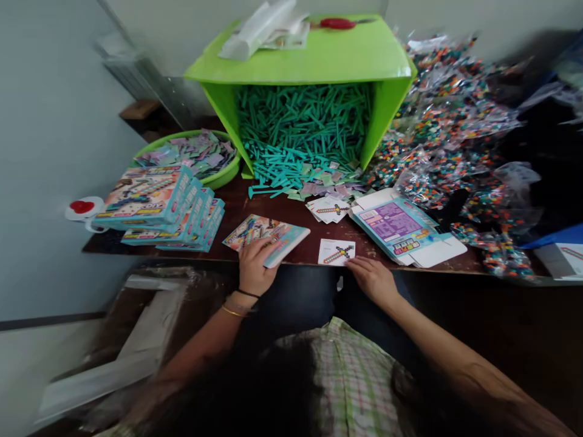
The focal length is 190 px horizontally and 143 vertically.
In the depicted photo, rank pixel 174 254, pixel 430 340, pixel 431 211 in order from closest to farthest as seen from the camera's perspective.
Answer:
1. pixel 430 340
2. pixel 431 211
3. pixel 174 254

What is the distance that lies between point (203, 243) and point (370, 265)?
0.42 metres

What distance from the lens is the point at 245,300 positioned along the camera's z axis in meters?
0.36

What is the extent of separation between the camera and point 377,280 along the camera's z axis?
14.99 inches

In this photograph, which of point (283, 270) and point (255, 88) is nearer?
point (283, 270)

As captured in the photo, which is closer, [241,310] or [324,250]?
[241,310]

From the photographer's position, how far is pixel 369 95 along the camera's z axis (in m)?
0.59

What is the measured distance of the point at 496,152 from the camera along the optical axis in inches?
21.52

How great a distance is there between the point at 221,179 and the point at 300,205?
0.861 ft

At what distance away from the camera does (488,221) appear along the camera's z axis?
1.662ft

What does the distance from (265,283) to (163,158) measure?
2.156 feet

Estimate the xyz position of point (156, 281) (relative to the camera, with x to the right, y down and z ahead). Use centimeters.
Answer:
(-50.1, 31.2, 71.0)

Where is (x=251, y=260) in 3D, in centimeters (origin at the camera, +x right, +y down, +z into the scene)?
(-7.6, 10.6, 35.9)

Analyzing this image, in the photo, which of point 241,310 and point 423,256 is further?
point 423,256

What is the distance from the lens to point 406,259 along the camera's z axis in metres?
0.44

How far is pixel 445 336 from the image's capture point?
32.4cm

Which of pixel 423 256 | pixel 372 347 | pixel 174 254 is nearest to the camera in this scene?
pixel 372 347

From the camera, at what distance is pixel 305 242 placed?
52.0 centimetres

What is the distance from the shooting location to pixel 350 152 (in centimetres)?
67.3

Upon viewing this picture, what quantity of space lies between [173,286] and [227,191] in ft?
1.71

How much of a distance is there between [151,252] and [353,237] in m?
0.58

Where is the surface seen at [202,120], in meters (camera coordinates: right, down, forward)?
(-0.405, -0.594, 0.880)

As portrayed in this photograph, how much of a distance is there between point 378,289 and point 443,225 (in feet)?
0.92
